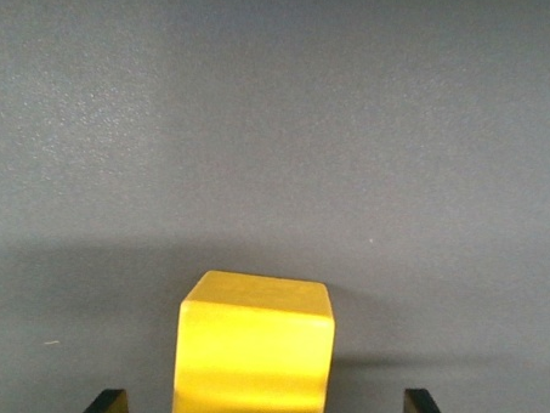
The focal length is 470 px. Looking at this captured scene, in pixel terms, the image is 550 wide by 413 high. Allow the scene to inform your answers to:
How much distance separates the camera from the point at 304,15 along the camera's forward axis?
190 millimetres

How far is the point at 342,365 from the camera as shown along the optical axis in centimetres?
19.7

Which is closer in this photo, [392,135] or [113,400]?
[113,400]

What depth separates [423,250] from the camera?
0.637 ft

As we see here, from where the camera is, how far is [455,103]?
0.191 metres

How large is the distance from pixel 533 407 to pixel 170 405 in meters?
0.160

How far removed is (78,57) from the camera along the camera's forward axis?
193 millimetres

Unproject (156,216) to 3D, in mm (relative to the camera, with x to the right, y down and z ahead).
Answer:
(-49, 5, 196)

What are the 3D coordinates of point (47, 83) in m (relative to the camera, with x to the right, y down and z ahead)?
(-0.091, -0.049, 0.194)

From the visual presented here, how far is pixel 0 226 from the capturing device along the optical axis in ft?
0.648

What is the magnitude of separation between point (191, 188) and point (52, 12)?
3.45 inches

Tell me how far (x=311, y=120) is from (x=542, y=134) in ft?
0.311

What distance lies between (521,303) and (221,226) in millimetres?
131

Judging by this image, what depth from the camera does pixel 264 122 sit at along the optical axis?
19.3cm

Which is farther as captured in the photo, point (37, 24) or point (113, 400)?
point (37, 24)

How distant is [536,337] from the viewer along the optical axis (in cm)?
19.5

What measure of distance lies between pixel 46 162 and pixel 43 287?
5.3 cm

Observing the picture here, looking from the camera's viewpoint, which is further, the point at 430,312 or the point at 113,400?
the point at 430,312

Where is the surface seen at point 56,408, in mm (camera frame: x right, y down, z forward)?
(-96, 89, 201)

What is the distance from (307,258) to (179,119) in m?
0.077

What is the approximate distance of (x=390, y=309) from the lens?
196 mm
